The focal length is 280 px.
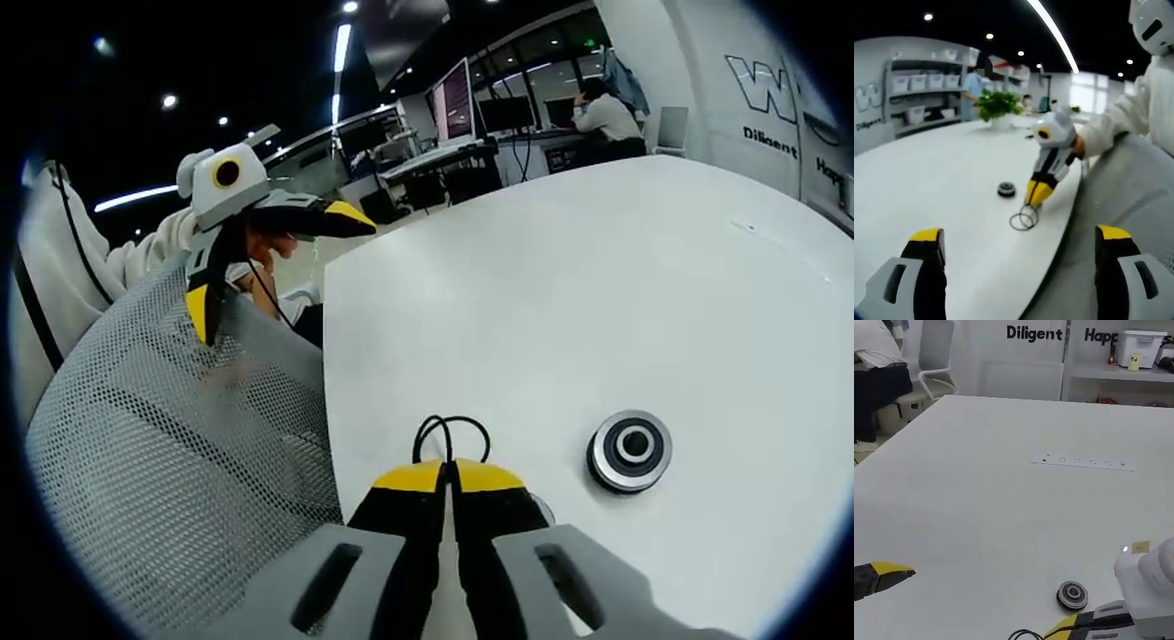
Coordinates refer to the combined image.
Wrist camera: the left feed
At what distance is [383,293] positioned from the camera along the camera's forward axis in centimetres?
33.0

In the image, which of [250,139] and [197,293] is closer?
[197,293]

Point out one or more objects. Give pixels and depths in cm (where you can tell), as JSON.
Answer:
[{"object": "metal wheel", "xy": [632, 451], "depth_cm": 9.7}, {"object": "rubber rings", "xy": [453, 435]}]

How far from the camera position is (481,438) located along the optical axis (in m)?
0.152

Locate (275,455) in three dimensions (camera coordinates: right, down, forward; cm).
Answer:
(-11.9, 9.3, 16.6)

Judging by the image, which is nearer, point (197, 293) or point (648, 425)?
point (648, 425)

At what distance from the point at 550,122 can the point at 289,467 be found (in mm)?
3769

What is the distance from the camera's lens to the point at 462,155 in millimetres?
625

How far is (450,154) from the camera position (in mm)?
605

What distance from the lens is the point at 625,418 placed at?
110 millimetres

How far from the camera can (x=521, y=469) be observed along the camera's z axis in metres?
0.130

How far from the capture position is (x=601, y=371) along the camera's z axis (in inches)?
6.18

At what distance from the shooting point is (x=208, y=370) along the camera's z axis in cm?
15.2

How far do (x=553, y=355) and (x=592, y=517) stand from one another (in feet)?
0.363

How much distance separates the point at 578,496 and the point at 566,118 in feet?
11.286

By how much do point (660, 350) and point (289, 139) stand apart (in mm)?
5664

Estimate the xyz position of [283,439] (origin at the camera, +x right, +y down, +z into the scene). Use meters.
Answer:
(-0.119, 0.086, 0.182)

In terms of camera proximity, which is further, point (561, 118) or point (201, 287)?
point (561, 118)
